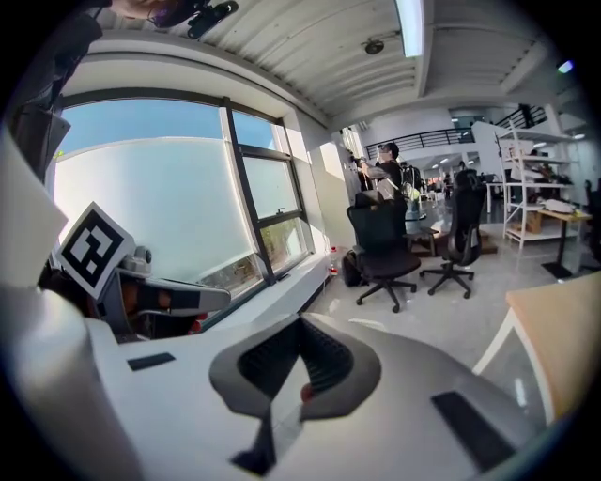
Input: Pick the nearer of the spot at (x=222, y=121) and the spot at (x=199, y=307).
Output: the spot at (x=199, y=307)
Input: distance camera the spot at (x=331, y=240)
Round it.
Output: 194cm
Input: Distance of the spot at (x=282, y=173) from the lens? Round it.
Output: 178cm
